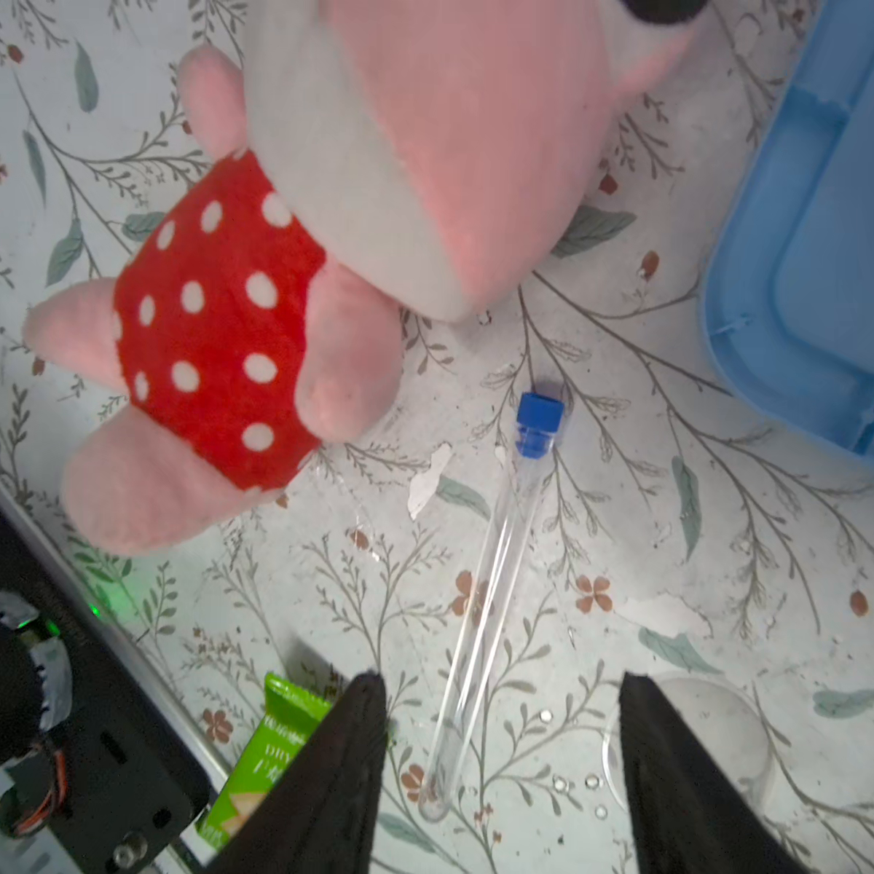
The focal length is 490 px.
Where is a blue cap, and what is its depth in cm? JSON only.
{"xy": [539, 411], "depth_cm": 16.9}
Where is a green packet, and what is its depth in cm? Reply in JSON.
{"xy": [296, 708], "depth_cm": 19.0}
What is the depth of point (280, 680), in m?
0.19
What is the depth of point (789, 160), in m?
0.16
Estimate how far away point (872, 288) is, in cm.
15.7
